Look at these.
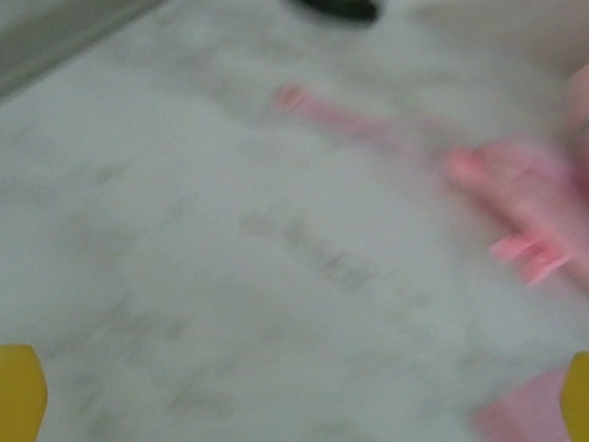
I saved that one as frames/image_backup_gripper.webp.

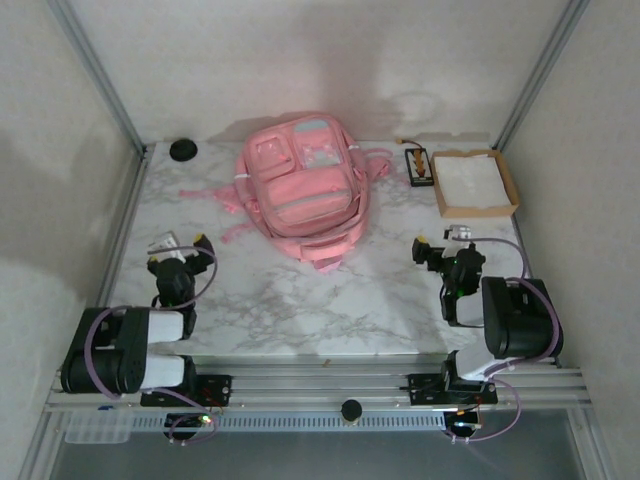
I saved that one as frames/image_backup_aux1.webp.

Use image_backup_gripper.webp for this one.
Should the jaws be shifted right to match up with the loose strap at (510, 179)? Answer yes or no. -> yes
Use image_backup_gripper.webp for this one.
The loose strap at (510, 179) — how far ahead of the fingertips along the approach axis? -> about 0.186 m
